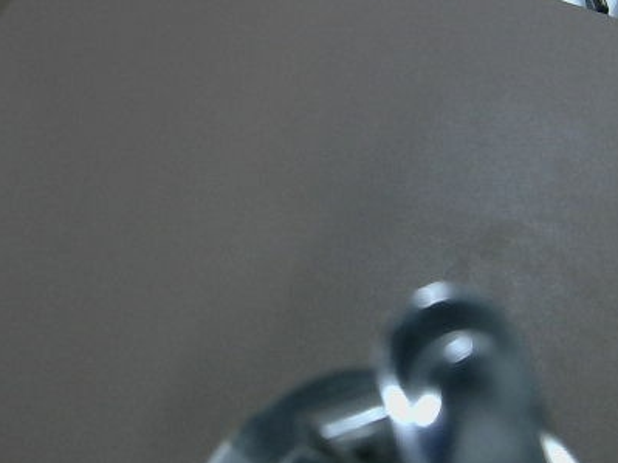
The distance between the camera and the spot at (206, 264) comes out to 29.3 centimeters.
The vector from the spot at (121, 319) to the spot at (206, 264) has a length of 4.0 centimeters.
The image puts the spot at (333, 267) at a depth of 29.4 centimeters.
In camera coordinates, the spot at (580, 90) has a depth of 34.0 centimeters.
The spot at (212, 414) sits 26.6 centimeters from the camera.
